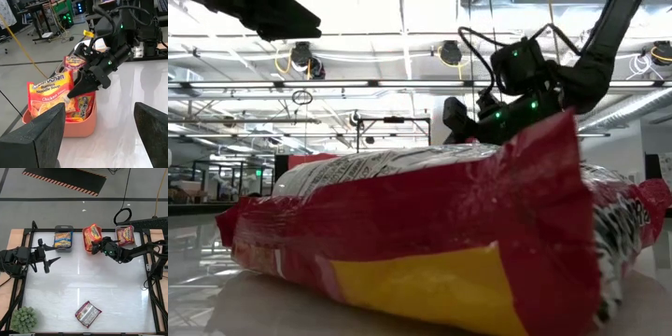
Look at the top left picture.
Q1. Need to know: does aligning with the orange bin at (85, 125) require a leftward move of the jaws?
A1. yes

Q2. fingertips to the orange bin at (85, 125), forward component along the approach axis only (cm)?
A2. 22.3 cm

